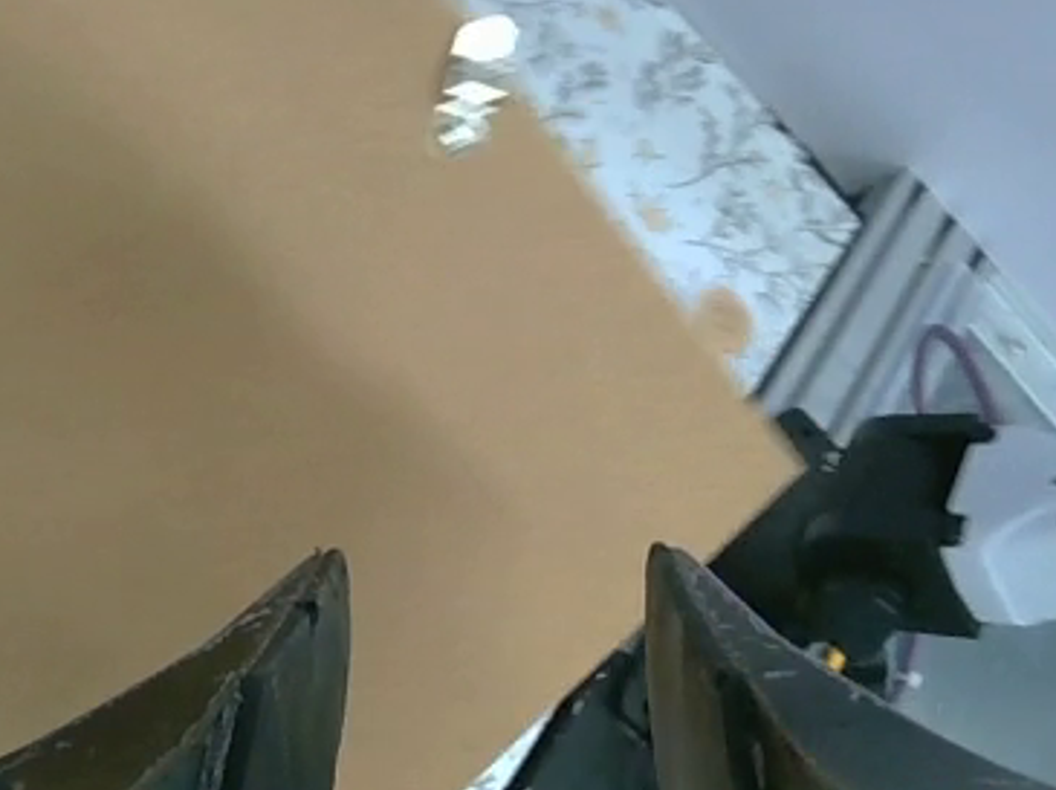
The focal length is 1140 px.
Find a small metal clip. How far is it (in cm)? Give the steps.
Pixel: (481, 59)
Opposite edges: (443, 75), (510, 92)
Size in pixels = sqrt((510 - 443)^2 + (92 - 75)^2) = 69 px
Physical size: about 1.2 cm
Depth = focal length * physical size / size in pixels = 1140 * 1.2 / 69 = 19.8 cm
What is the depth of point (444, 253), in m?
0.196
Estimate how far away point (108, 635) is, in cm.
18.6
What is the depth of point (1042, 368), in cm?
72.5
